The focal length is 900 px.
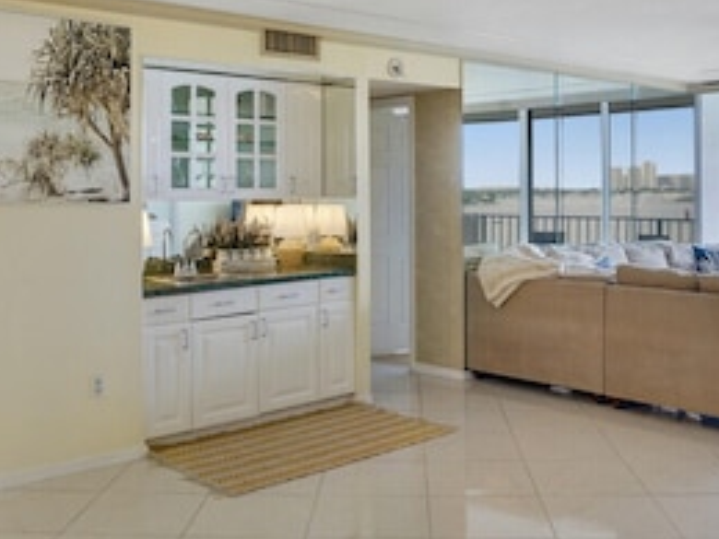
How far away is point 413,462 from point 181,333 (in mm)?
1417

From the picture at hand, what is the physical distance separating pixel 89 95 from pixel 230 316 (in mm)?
1490

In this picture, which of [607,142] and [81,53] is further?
[607,142]

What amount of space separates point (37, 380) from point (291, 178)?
81.6 inches

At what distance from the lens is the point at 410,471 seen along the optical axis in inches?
178

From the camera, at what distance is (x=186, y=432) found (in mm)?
5037

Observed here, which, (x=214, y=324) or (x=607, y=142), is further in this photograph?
(x=607, y=142)

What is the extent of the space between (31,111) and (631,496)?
3.26 metres

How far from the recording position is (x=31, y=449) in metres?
4.37

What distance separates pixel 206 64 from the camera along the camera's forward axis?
16.1 ft

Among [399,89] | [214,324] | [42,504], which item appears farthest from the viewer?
[399,89]

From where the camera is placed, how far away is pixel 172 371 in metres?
4.92

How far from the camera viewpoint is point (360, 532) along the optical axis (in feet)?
12.3

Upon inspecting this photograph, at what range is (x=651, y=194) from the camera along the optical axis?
316 inches

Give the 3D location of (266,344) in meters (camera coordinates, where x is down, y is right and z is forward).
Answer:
(0.42, -0.54, 5.36)

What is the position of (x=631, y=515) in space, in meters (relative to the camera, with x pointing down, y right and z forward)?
(1.03, 1.15, 3.90)

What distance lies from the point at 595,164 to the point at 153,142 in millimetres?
3913

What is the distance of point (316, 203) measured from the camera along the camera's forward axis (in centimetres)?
595

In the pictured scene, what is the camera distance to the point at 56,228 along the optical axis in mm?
4329

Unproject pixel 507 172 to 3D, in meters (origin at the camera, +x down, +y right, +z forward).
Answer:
(-0.75, 1.13, 6.78)

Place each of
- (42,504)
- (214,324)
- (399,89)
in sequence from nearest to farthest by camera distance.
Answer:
(42,504)
(214,324)
(399,89)

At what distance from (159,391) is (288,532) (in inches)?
55.8
